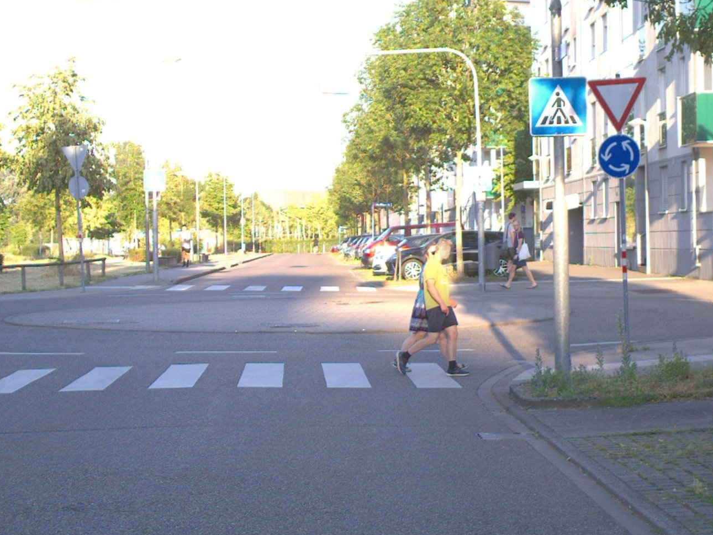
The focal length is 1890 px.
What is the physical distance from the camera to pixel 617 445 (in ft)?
48.3

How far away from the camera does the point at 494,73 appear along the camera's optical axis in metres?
53.3

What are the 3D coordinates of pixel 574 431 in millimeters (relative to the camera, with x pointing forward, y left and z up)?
(15791, -1817, -1358)

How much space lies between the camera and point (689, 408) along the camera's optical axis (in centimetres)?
1713

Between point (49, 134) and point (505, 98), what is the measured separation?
13.8m

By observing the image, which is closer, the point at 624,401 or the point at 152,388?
the point at 624,401

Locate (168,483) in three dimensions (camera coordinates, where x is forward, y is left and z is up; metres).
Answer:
(12.52, 1.24, -1.42)

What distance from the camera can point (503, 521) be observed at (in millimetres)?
10805

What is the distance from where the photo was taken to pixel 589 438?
15285 mm

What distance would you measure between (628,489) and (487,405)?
7.12m

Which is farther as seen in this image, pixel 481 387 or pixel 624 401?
pixel 481 387

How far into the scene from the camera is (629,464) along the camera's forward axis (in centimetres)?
1350

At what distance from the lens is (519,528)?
410 inches

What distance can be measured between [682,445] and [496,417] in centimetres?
346

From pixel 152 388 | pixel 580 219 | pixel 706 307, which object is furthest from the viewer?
pixel 580 219

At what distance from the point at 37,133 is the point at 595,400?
41.6 meters

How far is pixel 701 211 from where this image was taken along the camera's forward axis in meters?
51.8

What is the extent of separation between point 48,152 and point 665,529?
48037 mm

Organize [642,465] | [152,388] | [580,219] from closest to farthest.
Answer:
[642,465]
[152,388]
[580,219]

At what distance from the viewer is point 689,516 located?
10827 mm

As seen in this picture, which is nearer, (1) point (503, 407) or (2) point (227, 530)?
(2) point (227, 530)

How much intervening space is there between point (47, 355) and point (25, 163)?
29446 mm

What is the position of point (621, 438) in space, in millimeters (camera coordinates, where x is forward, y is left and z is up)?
(15069, -2104, -1351)
